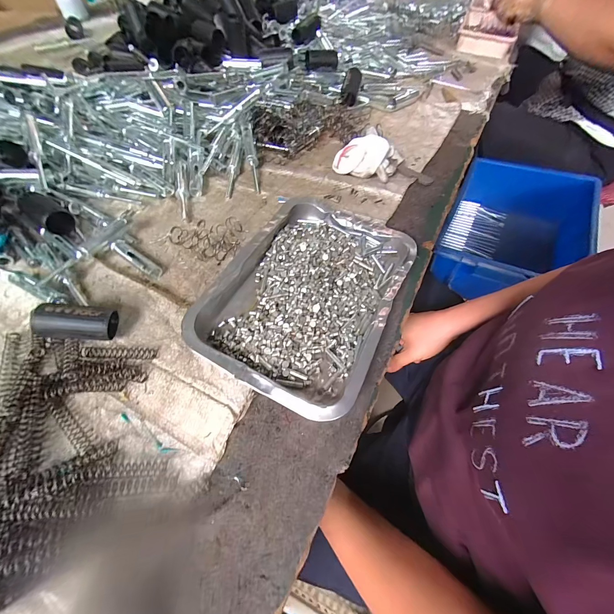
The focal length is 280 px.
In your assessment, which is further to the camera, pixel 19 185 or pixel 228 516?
pixel 19 185

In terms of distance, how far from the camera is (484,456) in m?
0.21

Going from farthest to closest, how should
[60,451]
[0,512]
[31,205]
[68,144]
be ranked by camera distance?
1. [68,144]
2. [31,205]
3. [60,451]
4. [0,512]

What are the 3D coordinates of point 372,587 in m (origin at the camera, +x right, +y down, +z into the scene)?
(0.058, 0.252, 0.254)

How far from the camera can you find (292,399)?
25.2cm

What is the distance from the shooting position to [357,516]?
30.1 centimetres

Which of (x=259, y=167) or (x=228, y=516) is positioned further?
(x=259, y=167)

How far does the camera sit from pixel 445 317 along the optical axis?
15.52 inches

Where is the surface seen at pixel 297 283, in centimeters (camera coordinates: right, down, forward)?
(-1.2, -2.7, 33.5)

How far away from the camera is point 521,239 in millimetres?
863

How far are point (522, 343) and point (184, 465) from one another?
0.998ft

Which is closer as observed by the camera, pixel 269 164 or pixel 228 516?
pixel 228 516

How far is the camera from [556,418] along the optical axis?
17.7 centimetres

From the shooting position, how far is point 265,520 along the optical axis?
0.753 feet

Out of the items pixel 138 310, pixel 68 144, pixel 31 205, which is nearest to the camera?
pixel 138 310

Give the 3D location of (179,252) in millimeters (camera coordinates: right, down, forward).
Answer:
(-169, -73, 376)

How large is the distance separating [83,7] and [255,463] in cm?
130.8

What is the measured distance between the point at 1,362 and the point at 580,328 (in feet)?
1.72

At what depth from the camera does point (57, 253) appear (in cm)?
36.2

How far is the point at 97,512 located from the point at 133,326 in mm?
169

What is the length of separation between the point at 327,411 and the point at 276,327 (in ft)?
0.34

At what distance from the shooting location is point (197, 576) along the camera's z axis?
211mm

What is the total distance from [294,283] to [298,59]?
578mm
